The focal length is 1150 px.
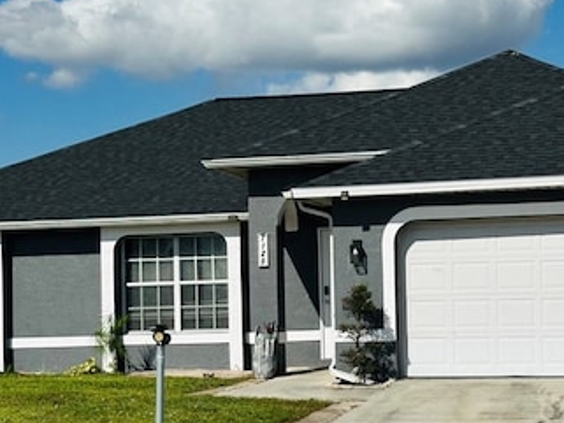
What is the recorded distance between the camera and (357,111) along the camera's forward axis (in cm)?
2079

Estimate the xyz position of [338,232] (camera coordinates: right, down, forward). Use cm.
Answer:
(84, 31, 1706)

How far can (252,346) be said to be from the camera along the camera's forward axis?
65.9 feet

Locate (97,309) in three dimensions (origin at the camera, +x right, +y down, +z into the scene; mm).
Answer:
(-3472, 1858, 21710)

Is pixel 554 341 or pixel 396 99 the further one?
pixel 396 99

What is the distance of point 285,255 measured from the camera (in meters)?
20.4

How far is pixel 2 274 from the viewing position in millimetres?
22087

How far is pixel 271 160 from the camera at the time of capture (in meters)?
19.2

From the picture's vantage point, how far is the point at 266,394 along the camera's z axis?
16183 millimetres

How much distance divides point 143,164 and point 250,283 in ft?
15.7

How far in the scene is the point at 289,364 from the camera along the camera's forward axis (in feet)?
66.4

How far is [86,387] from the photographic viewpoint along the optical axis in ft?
57.9

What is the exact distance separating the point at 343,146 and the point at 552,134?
141 inches

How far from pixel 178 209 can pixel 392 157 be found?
16.8 feet

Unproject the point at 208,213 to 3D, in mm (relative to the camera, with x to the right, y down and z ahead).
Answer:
(-1318, 35, 20634)

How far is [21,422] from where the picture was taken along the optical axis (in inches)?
540

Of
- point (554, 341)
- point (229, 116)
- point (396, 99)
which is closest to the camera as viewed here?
point (554, 341)

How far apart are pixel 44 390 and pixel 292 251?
17.7 ft

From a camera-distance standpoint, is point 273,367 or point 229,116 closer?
point 273,367

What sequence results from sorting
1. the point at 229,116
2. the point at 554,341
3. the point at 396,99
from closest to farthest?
the point at 554,341, the point at 396,99, the point at 229,116

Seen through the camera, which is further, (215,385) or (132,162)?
(132,162)

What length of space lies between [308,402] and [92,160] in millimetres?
11115

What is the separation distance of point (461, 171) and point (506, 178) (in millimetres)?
731
